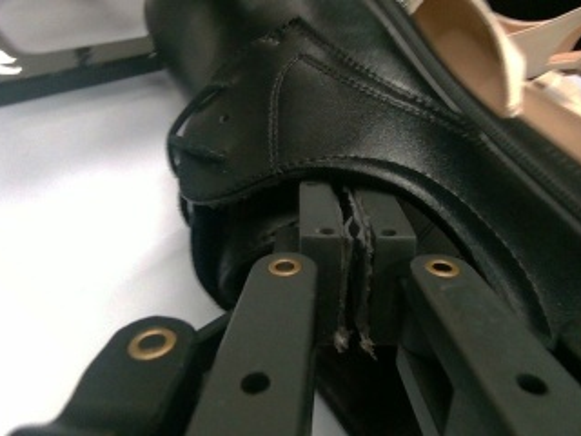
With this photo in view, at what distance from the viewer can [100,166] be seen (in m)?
0.21

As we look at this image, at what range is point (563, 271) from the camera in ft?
0.29

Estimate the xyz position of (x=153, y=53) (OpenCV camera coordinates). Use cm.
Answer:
(-9.5, -11.4, 27.8)

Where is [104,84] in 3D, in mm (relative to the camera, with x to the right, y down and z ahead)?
(-121, -87, 263)

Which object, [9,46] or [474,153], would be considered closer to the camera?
[474,153]

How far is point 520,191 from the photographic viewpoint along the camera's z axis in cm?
9.5

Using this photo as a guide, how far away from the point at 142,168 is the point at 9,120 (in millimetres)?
82

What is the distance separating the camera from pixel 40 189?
19.3cm

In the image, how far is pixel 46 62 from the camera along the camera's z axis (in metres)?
0.25

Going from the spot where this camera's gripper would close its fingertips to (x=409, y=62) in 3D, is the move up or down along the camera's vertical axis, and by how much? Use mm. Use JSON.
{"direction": "up", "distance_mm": 48}

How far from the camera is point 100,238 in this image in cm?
17.9

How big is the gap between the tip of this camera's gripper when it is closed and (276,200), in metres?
0.02

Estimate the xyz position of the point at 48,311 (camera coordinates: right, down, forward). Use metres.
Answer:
(-0.091, 0.035, 0.153)

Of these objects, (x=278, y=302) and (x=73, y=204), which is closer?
(x=278, y=302)

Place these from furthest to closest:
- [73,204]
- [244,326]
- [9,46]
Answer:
[9,46] → [73,204] → [244,326]

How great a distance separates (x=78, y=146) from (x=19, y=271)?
3.22 inches

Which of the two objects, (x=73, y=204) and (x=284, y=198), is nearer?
(x=284, y=198)

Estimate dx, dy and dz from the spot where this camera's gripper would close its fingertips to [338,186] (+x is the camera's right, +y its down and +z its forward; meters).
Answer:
(-0.003, -0.011, 0.001)

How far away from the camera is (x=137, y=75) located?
0.906 ft

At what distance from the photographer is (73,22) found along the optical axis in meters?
0.32

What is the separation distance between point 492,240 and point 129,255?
0.14 metres

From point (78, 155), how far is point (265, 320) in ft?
0.62

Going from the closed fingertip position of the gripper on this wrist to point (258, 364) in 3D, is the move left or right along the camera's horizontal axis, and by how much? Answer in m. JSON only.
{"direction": "left", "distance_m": 0.021}

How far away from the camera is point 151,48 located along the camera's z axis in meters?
0.28

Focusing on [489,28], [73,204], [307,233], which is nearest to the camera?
[307,233]

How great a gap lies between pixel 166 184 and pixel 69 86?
10.5 cm

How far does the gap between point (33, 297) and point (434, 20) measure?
283 mm
